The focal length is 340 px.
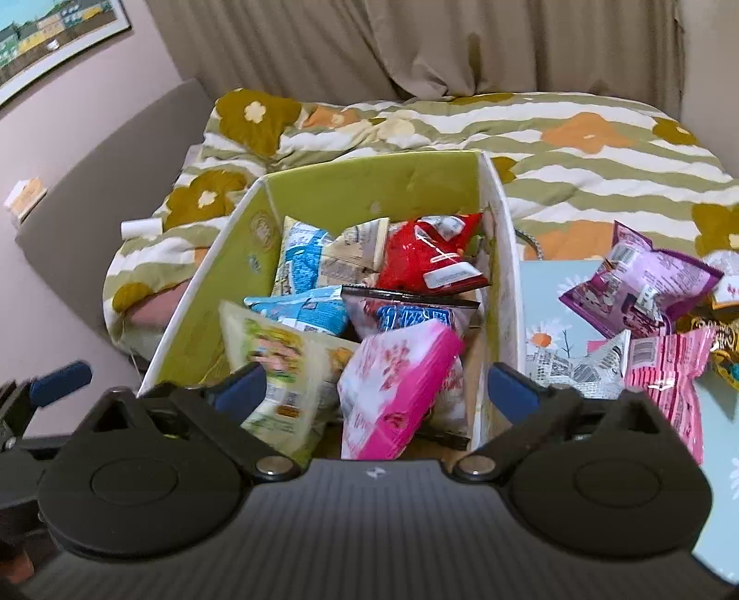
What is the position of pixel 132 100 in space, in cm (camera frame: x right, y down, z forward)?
(-99.7, -76.5, 99.1)

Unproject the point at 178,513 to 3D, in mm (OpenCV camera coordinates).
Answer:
(-31, 36, 39)

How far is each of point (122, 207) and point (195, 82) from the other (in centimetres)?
73.0

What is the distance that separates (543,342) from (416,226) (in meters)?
0.159

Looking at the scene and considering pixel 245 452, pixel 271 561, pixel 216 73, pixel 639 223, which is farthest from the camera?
pixel 216 73

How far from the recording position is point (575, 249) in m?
0.560

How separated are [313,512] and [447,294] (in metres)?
0.237

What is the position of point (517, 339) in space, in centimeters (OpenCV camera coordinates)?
(7.7, 2.9, 17.4)

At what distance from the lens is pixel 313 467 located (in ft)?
0.185

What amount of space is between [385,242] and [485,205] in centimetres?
10.4

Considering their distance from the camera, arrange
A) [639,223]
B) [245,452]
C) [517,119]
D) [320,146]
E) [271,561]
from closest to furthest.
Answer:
[271,561] → [245,452] → [639,223] → [517,119] → [320,146]

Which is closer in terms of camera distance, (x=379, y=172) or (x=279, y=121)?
(x=379, y=172)

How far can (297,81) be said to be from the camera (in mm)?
1273

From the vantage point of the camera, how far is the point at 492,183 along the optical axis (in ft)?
0.885

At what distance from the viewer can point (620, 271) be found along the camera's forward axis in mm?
237

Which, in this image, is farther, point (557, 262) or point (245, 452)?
point (557, 262)

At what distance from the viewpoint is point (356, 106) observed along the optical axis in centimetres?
123.0

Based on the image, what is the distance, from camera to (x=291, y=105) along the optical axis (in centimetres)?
103.5

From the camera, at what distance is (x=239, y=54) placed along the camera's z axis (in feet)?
3.779

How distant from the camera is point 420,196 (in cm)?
35.2

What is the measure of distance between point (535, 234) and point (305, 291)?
50.2cm

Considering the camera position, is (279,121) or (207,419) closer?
(207,419)

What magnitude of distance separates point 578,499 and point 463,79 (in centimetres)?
135.2
